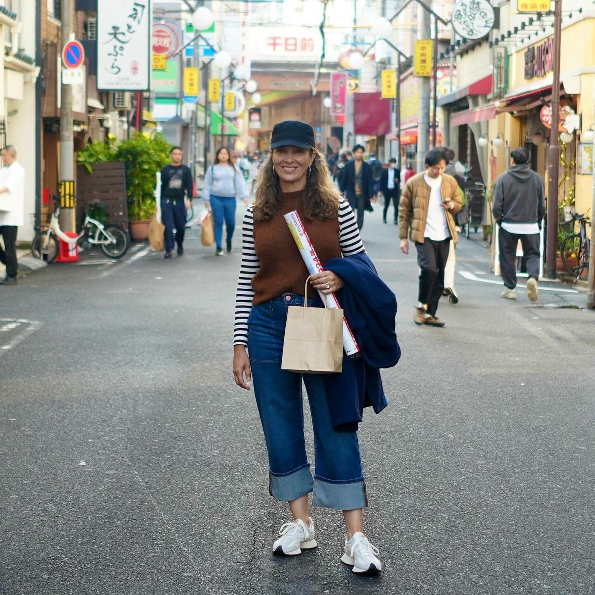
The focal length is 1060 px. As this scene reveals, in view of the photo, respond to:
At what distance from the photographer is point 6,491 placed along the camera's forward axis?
5.23m

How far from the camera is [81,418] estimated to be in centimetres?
678

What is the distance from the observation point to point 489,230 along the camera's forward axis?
22.6 metres

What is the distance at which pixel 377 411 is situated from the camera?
14.0 ft

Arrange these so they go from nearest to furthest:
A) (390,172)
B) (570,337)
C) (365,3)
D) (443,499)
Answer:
(443,499), (570,337), (390,172), (365,3)

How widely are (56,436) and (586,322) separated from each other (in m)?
6.73

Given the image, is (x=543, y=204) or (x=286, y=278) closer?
(x=286, y=278)

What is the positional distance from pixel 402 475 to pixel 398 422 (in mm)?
1230

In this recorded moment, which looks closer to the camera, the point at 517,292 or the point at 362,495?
the point at 362,495

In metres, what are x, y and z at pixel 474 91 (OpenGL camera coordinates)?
(4.44, 5.16, -26.50)

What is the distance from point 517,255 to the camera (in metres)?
15.2

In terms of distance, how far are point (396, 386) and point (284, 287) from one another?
3.83m

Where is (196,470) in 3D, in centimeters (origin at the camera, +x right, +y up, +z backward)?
(-54, -91, -559)

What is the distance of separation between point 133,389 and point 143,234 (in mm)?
14334

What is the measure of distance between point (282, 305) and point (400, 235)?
21.8ft

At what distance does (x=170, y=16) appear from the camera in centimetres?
5141

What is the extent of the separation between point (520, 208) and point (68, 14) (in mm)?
9616

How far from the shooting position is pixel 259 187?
4.17 metres

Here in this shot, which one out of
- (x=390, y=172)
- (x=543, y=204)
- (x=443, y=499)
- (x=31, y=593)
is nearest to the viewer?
(x=31, y=593)

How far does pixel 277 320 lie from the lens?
414 centimetres

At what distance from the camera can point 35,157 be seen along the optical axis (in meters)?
20.1

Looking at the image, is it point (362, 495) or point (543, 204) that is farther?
point (543, 204)

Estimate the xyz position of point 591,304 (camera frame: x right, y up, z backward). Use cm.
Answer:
(341, -8, -1227)
